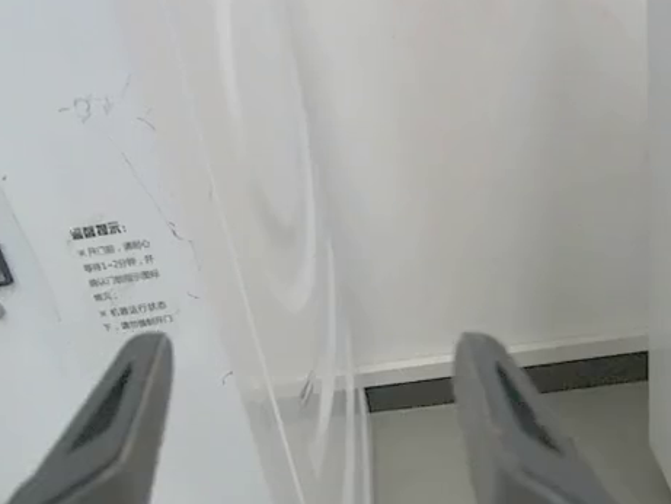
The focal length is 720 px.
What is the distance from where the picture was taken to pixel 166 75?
27.4 centimetres

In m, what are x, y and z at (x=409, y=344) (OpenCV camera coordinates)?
(0.091, 0.114, 0.884)

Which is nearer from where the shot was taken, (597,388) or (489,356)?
(489,356)

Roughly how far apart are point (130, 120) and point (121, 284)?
65 millimetres

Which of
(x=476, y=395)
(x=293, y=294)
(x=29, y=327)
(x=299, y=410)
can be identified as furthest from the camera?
(x=293, y=294)

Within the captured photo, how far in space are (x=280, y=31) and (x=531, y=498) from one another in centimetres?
59.6

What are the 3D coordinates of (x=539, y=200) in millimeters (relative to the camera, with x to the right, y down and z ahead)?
(220, -55, 797)

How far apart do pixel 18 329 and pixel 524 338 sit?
0.671 meters

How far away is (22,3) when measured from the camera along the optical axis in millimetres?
237

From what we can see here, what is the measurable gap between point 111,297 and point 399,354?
2.109 feet

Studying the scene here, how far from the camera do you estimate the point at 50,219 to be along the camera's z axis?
26.7cm

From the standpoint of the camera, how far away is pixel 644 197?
2.585 ft

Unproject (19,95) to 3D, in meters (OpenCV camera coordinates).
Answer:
(-0.111, -0.055, 0.249)

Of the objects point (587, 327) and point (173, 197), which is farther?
point (587, 327)

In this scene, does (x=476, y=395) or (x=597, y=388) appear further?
(x=597, y=388)

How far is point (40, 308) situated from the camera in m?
0.305

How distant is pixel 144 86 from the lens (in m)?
0.251

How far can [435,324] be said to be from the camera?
0.870 metres

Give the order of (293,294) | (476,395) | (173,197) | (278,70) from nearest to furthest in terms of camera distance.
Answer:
(476,395), (173,197), (293,294), (278,70)

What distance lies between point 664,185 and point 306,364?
1.075 ft

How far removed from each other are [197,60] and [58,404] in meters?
0.173

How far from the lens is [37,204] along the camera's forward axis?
10.44 inches

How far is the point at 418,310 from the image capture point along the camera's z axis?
86.4 cm
